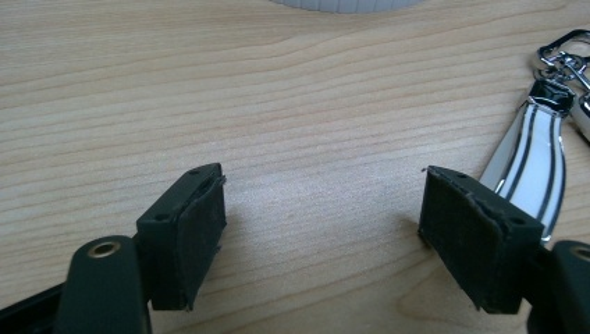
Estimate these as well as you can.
Between point (407, 213) and the striped strap at (530, 159), what's the distance? (Unit: inches) A rough figure will do. Use a full sentence. Answer: The direct distance between point (407, 213) and the striped strap at (530, 159) works out to 2 inches.
In this photo, does the clasp at (562, 59) lie less than 3 inches from the point the shot was taken from? Yes or no? Answer: no
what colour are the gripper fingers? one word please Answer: black
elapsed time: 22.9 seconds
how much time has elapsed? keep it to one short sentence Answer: 22.9 seconds have elapsed.
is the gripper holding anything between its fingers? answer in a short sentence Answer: no, there's nothing between the fingers.
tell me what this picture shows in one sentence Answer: an open two-fingered gripper is over a light wood-grain surface, with a striped strap on shiny metal hardware at the right and the edge of a pale ridged object at the top.
